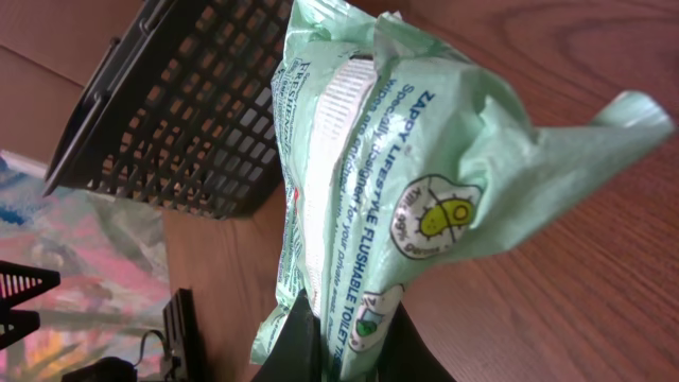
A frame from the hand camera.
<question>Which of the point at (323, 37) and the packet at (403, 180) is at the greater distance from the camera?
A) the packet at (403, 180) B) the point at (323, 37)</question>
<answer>B</answer>
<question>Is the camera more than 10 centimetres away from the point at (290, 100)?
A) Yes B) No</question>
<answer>B</answer>
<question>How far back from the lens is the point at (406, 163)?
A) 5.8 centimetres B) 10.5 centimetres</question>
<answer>A</answer>
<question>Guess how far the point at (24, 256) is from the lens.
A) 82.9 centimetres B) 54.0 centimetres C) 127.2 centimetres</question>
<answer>A</answer>
